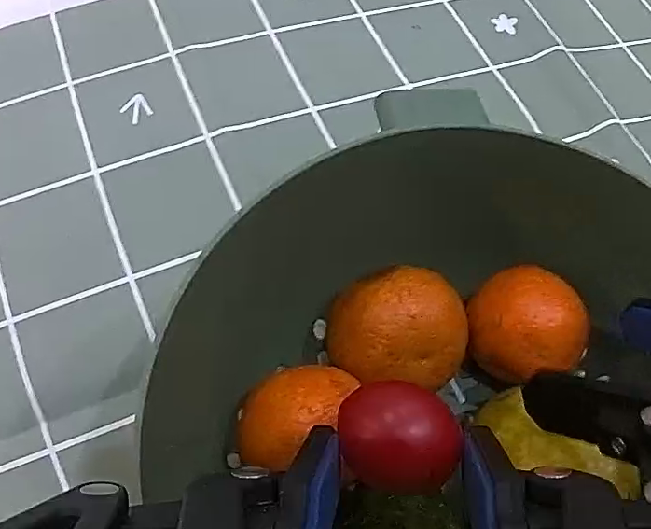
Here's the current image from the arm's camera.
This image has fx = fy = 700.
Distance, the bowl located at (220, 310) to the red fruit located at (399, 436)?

About 6.0cm, straight-line.

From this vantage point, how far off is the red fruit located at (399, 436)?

Somewhere near 14.6cm.

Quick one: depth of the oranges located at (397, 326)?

Estimated at 21.2cm.

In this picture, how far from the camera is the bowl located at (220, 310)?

Close to 18.0cm.

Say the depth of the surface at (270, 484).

Approximately 11.3cm.

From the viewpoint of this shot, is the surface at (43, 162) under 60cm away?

yes

